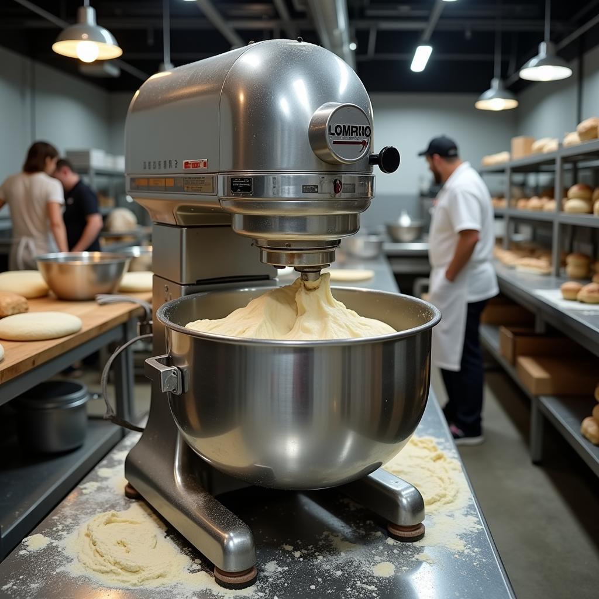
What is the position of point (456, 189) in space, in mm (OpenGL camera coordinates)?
(785, 551, -3301)

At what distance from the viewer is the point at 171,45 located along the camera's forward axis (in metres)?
6.73

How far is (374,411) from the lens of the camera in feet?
2.85

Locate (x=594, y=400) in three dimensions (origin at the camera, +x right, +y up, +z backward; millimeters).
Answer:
(1347, -460, -3014)

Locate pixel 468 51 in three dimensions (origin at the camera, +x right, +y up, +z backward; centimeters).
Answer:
(174, 255, -678)

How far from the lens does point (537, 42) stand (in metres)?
6.41

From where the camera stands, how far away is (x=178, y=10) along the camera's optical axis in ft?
19.2

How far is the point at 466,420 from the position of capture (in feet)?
11.5

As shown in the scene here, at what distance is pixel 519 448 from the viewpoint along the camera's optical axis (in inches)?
137

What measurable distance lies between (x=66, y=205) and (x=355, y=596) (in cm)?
429

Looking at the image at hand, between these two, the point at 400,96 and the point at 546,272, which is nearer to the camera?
the point at 546,272

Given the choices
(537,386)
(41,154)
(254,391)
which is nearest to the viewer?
(254,391)

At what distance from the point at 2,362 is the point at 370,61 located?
669 cm

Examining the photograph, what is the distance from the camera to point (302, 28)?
6.06 m

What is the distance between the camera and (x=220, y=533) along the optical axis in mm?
899

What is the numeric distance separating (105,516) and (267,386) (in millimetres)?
433

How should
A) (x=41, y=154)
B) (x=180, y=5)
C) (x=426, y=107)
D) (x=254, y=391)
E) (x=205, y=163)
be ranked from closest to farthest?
(x=254, y=391), (x=205, y=163), (x=41, y=154), (x=180, y=5), (x=426, y=107)

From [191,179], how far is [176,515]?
0.51 m

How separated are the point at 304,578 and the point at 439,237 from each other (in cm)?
278

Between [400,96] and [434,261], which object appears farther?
[400,96]

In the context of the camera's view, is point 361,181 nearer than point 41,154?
Yes

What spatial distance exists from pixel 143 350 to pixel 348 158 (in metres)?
3.94

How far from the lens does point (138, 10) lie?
573 cm
